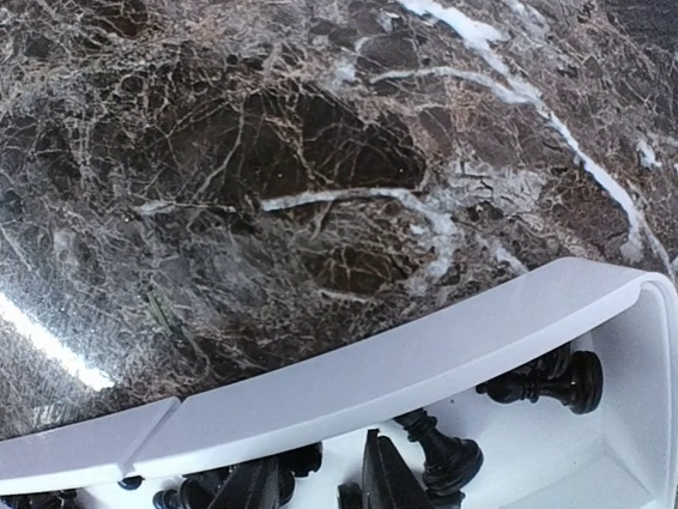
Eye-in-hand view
depth of pixel <431, 438>: 108 mm.
range to pixel <267, 284>: 116 mm.
depth order pixel <169, 431> vs pixel <389, 228> - farther: Pixel <389, 228>.
depth at pixel <116, 32>: 107 mm.
pixel <442, 449> depth value: 107 mm.
straight-line distance pixel <442, 449> to pixel <116, 32>: 164 mm.
